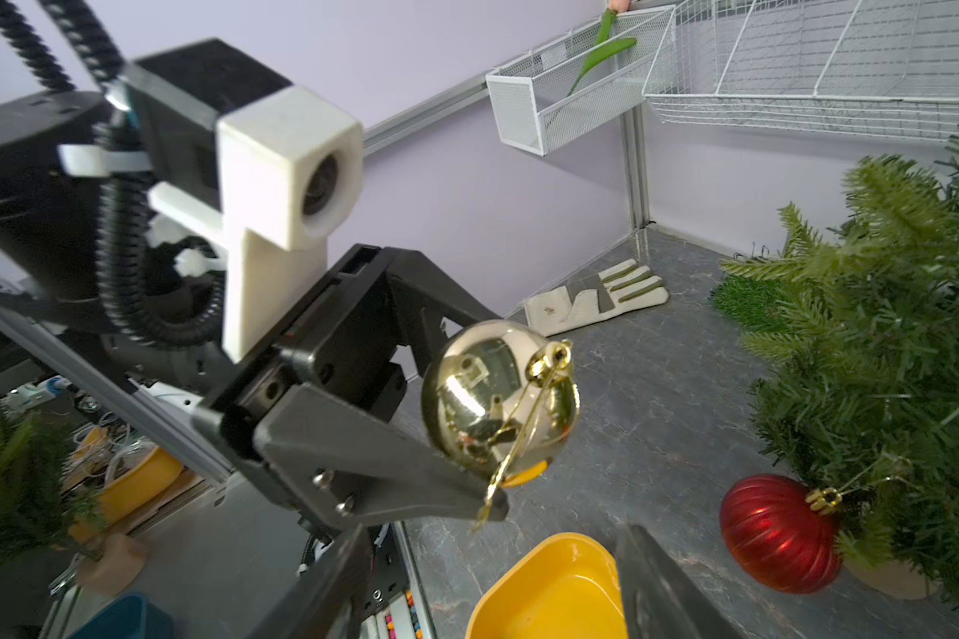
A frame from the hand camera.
(1) Going to the tree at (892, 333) and then back again, does the gripper move rightward first, in the camera's view?
Solution: yes
(2) If you sort the gold ball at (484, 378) and the tree by negative x ascending, which is at index 0, the gold ball or the tree?
Solution: the tree
(3) Quick one: tapping the gold ball to move it nearer the red bauble. right or left side, as seen in the image?
Solution: left
(4) When rendering a z-buffer whose values increase with distance from the camera, which has the larger value, the red bauble or the gold ball?
Solution: the red bauble
(5) First claim: the tree is closer to the camera than the gold ball. Second claim: the gold ball is closer to the camera than the tree. Which should be rejected, the second claim or the first claim?
Solution: the first claim
(6) From the camera's view, to sweep the red bauble away from the gripper, do you sweep to the left?
Solution: no
